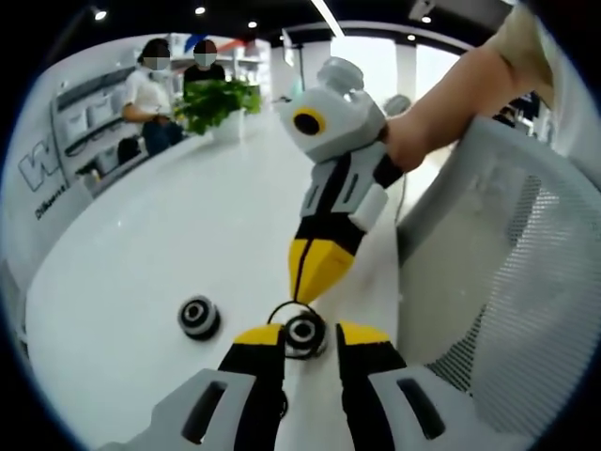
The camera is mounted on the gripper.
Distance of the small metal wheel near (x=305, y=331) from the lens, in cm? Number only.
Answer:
14.0
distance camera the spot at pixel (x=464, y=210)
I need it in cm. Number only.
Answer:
158.5
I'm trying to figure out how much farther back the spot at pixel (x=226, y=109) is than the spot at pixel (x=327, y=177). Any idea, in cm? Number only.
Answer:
42.4
